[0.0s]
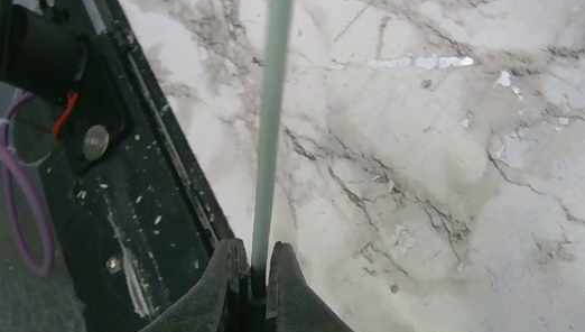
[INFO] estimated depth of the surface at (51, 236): 39.7 centimeters
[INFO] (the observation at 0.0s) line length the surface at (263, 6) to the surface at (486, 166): 18.6 centimeters
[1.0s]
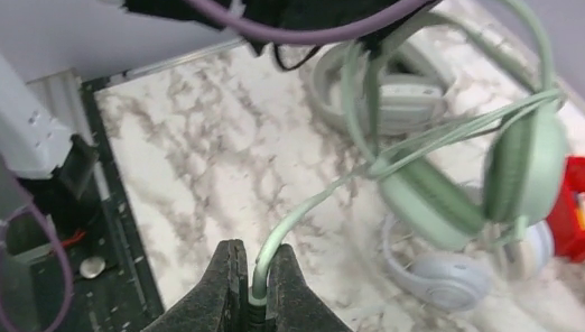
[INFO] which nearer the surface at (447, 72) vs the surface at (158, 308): The surface at (158, 308)
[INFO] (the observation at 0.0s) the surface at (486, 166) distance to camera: 24.1 centimeters
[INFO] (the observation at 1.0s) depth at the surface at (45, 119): 52.1 centimeters
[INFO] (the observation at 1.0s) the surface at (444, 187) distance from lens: 41.4 centimeters
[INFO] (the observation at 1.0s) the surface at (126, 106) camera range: 79.2 centimeters
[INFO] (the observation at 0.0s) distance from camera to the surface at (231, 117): 33.1 centimeters
